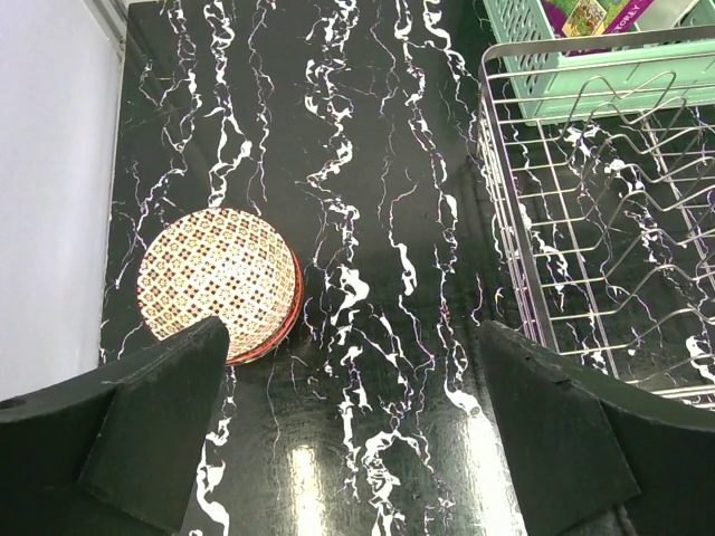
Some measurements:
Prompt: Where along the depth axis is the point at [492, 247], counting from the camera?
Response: ~421 millimeters.

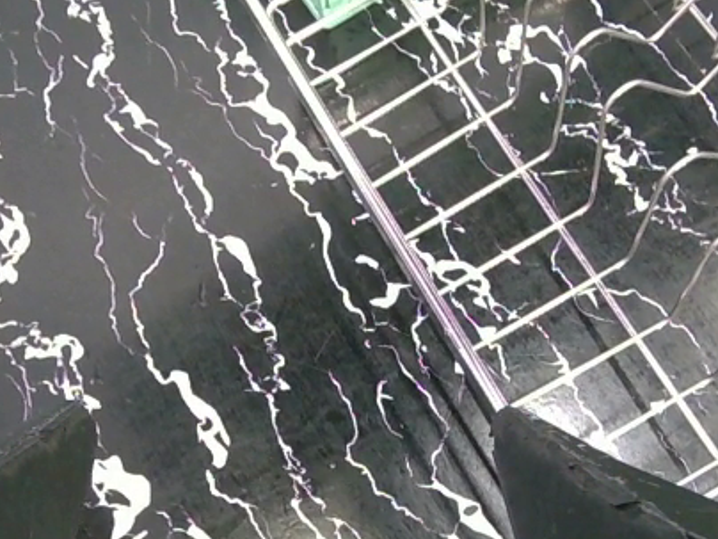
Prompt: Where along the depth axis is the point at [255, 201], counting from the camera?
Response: ~358 millimeters.

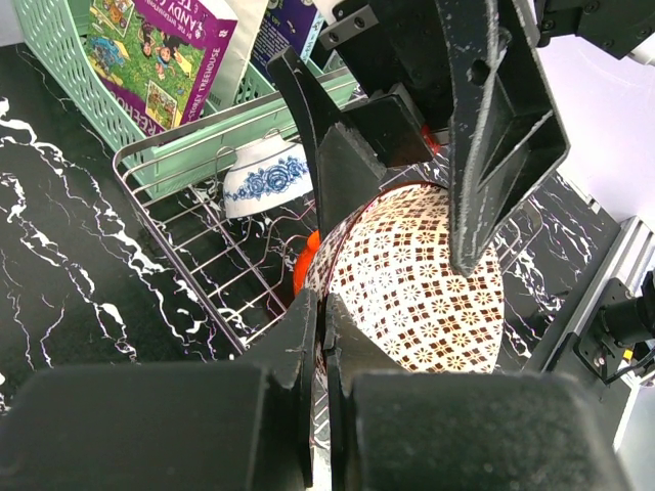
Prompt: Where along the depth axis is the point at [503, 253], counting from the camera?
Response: ~615 millimeters.

